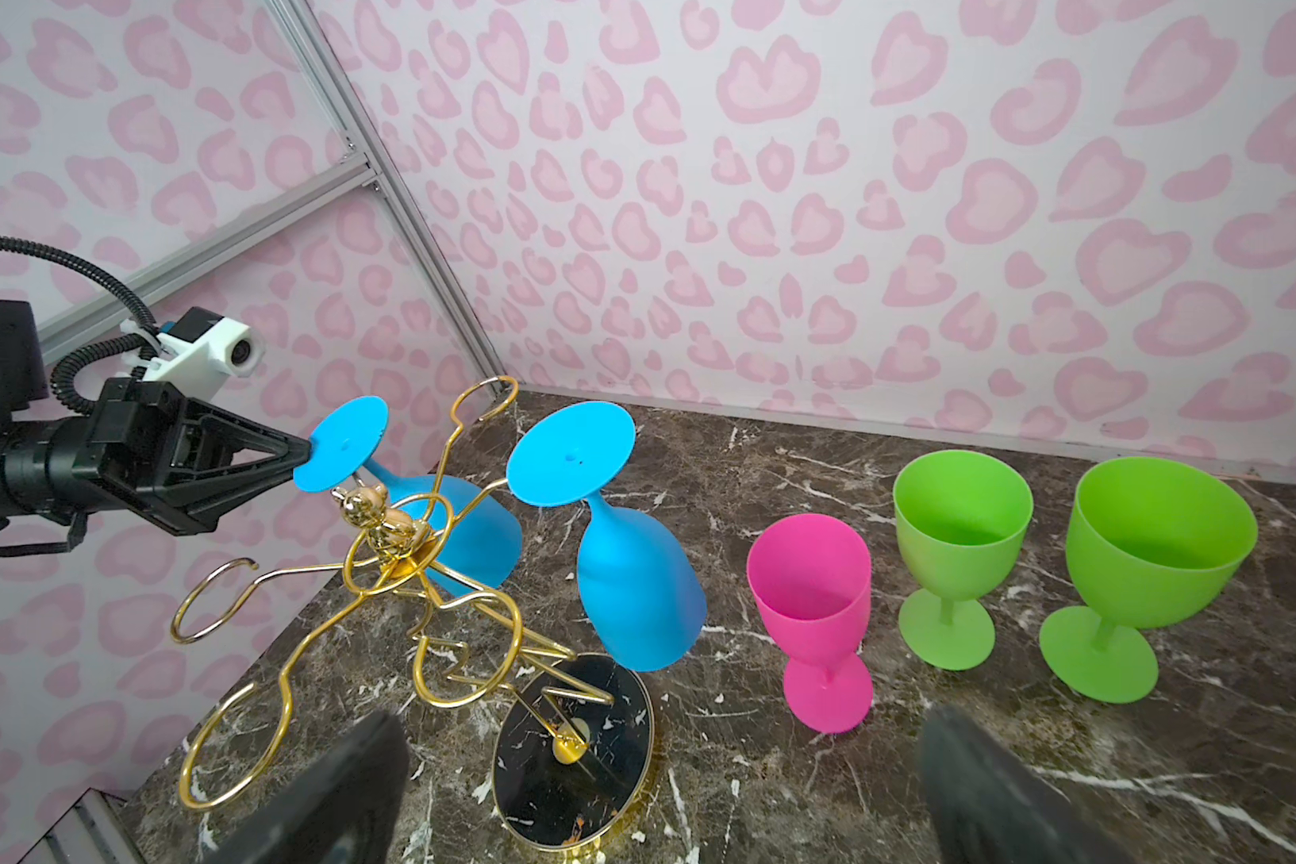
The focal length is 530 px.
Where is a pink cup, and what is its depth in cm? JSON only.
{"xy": [809, 557], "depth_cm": 40.4}
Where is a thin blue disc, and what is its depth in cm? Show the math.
Position in the image: (571, 455)
Endpoints: (509, 485), (633, 423)
Size in the image = √((633 − 509)² + (485 − 423)²) = 139 px
Physical size ≈ 7.5 cm
Distance = focal length × physical size / size in the image = 530 × 7.5 / 139 = 28.6 cm
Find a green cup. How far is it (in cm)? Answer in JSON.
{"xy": [962, 497], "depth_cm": 40.4}
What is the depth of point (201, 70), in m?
0.63
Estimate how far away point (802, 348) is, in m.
0.68
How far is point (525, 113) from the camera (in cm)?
64.7
